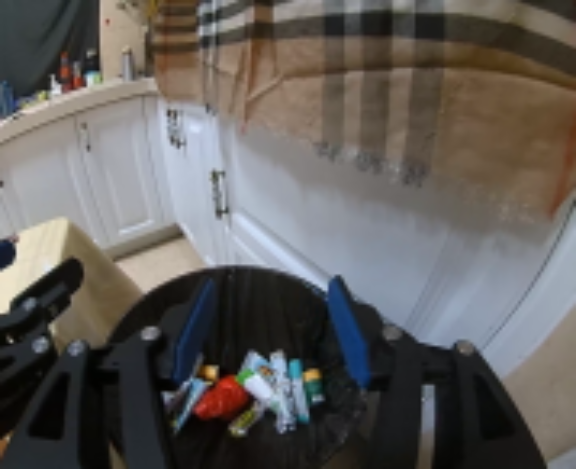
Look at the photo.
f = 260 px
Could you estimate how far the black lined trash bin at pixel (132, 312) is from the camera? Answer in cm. 26.5 centimetres
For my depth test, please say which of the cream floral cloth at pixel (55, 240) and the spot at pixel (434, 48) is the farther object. The cream floral cloth at pixel (55, 240)
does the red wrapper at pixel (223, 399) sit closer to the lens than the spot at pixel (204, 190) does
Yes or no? Yes
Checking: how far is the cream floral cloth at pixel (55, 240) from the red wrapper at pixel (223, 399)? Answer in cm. 28.0 centimetres
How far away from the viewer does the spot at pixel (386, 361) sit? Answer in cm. 6.7 centimetres
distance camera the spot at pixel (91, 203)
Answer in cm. 87.9 centimetres
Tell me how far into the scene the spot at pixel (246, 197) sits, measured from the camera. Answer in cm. 50.1 centimetres
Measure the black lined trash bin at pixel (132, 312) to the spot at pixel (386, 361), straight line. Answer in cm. 29.8 centimetres
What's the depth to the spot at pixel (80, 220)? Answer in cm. 87.0 centimetres
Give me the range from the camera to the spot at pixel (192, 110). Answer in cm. 57.8 centimetres
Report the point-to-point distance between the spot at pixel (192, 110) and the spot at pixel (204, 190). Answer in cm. 22.4 centimetres
